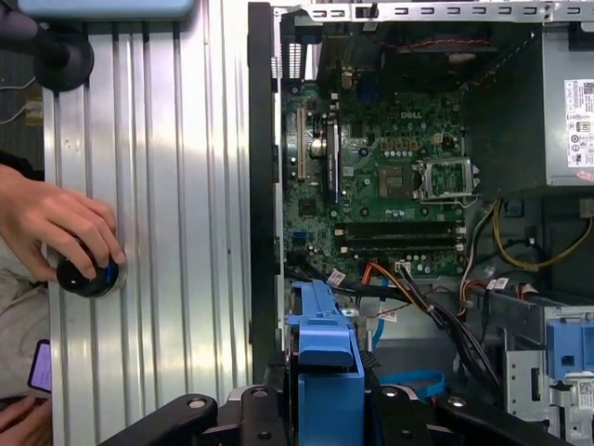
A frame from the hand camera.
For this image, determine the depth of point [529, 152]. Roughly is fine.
13 inches
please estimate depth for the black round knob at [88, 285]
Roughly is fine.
17 inches
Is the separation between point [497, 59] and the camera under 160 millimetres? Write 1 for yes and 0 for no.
0
